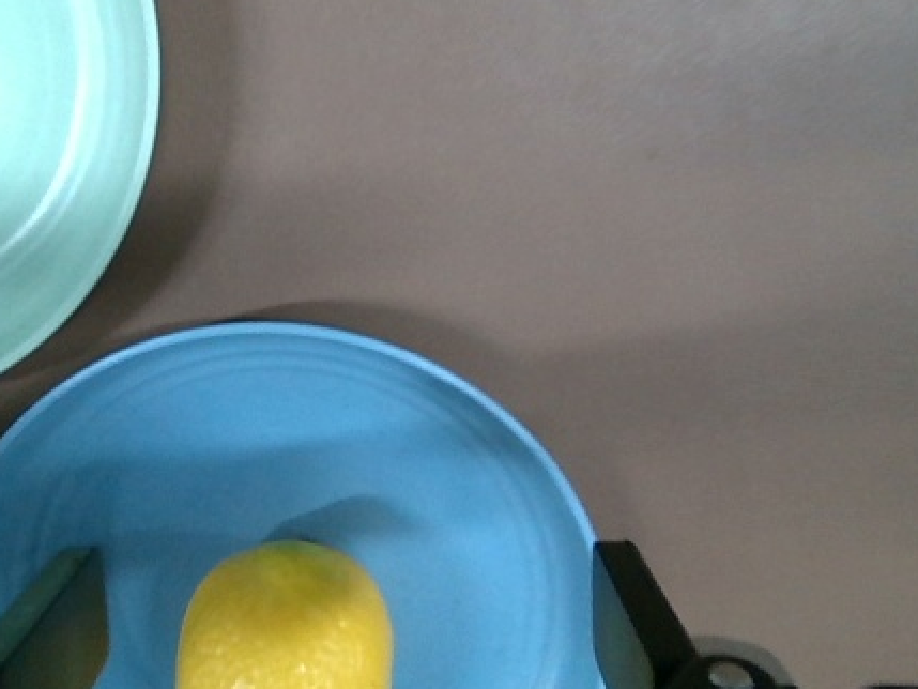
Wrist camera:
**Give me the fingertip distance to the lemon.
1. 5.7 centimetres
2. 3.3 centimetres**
1.

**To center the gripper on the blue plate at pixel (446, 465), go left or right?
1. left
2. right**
2.

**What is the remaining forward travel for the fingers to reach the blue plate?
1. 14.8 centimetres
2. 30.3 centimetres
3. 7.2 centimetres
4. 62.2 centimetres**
3.

